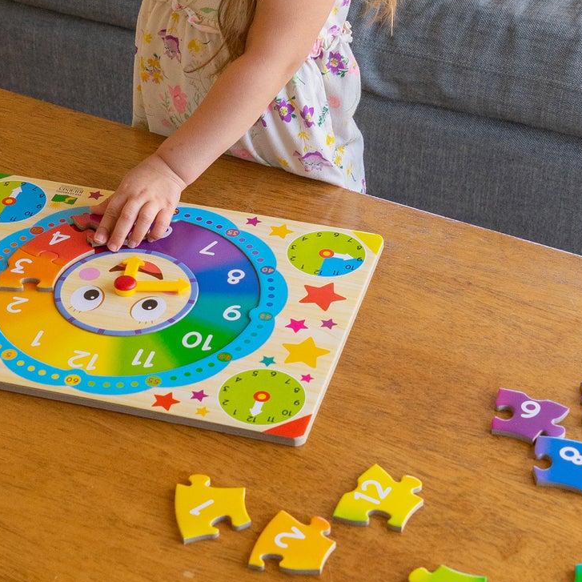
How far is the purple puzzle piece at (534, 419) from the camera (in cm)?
78.2
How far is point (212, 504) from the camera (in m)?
0.721
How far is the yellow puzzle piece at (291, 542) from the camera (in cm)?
70.2
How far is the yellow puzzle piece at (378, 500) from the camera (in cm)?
73.2
